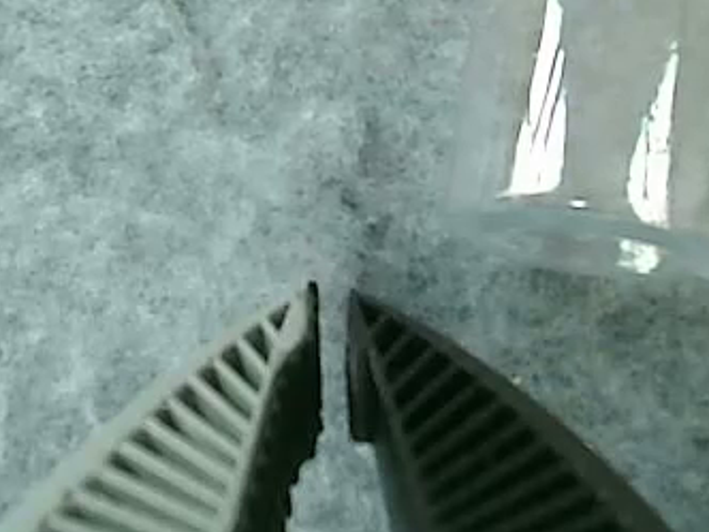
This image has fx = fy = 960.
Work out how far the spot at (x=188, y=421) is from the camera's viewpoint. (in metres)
approx. 0.106 metres
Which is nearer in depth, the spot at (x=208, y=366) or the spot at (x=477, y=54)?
the spot at (x=208, y=366)
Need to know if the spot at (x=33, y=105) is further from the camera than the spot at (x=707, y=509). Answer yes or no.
yes
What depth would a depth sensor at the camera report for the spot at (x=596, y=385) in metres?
approx. 0.138 metres
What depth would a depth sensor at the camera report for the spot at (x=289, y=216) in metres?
approx. 0.148 metres
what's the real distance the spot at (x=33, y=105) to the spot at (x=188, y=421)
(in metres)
approx. 0.073 metres
